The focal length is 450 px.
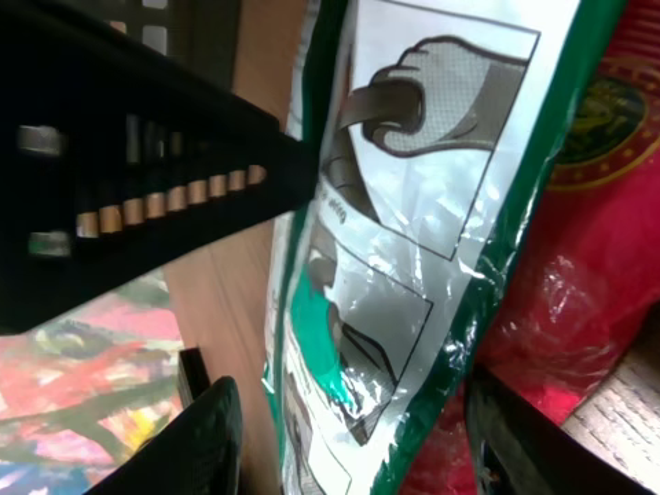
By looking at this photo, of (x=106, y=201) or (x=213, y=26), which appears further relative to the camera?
(x=213, y=26)

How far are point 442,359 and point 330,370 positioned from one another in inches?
1.49

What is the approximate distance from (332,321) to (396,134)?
0.168ft

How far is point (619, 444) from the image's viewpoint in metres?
0.096

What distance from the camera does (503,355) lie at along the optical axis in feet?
0.295

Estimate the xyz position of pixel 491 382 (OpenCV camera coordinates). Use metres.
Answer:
(0.030, 0.025, 0.082)

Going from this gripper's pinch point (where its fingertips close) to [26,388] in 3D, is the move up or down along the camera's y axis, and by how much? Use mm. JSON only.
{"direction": "down", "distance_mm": 246}

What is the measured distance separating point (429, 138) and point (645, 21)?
0.040m

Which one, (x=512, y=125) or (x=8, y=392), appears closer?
(x=512, y=125)

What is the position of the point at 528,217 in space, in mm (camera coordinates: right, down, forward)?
(35, -5, 76)

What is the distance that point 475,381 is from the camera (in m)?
0.087

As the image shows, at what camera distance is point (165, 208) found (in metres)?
0.103

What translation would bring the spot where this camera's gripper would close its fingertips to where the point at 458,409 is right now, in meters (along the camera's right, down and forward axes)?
(0.027, 0.003, 0.007)

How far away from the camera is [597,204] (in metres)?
0.072

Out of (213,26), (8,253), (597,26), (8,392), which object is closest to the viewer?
(597,26)

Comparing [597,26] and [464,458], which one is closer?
[597,26]

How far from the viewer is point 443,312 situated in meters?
0.090

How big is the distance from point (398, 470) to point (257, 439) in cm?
25.1

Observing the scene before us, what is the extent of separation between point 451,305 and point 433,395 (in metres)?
0.022

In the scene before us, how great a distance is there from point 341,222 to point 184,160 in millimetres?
39

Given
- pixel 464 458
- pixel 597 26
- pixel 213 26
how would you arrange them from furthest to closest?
pixel 213 26, pixel 464 458, pixel 597 26

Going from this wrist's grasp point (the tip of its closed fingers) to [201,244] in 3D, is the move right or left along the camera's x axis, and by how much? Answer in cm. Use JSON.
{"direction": "left", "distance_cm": 3.4}

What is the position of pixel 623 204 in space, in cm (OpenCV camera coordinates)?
(4.7, -0.7, 6.9)

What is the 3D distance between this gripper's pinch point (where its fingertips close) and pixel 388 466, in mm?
27

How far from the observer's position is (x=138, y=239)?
4.02 inches

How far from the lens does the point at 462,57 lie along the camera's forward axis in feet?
0.265

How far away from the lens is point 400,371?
0.101 meters
